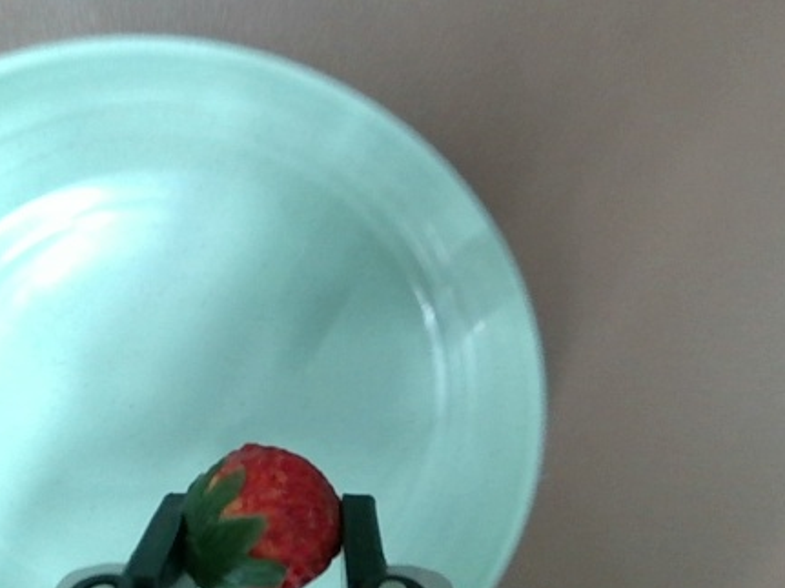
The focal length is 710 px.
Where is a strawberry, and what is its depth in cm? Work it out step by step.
Pixel: (261, 514)
Endpoints: (191, 576), (324, 477)
Size in pixels = √((324 - 191)² + (576 - 477)²) = 166 px
Real size ≈ 3.3 cm
Depth = focal length · real size / size in pixels = 710 · 3.3 / 166 = 14.1 cm
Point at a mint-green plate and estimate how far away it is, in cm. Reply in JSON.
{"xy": [95, 264], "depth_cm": 17.0}
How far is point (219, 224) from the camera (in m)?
0.17
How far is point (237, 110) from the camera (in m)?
0.16
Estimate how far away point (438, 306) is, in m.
0.18
